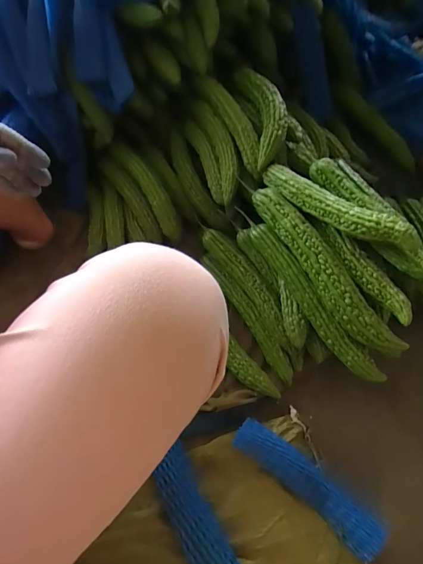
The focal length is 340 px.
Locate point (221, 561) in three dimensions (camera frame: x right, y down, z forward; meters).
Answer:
(0.013, 0.374, 0.451)

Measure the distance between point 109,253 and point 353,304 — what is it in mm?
358

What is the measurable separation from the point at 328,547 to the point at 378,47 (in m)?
1.106

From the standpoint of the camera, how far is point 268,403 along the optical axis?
0.571 metres

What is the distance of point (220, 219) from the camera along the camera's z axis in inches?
26.15

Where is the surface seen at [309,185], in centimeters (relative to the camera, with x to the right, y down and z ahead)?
(15.4, -15.2, 53.0)

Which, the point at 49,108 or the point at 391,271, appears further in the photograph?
the point at 49,108

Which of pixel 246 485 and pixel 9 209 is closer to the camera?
pixel 246 485

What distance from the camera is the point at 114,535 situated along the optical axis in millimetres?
486

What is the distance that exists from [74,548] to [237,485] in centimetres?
31.6

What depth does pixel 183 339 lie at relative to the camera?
22.0cm

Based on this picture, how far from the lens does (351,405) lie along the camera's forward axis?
56.9 centimetres

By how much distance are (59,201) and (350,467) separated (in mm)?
810

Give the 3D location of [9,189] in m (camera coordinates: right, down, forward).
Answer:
(-0.217, -0.099, 0.361)

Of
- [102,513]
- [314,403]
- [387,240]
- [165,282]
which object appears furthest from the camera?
[314,403]

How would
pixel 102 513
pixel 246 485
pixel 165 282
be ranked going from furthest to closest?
pixel 246 485, pixel 102 513, pixel 165 282

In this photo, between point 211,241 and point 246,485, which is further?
point 211,241

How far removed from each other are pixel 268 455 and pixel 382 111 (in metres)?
0.797

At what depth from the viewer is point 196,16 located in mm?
554

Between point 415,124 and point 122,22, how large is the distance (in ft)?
2.216

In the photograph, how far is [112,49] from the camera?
0.677 meters

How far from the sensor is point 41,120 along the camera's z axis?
683mm

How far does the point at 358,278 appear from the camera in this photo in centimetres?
49.3
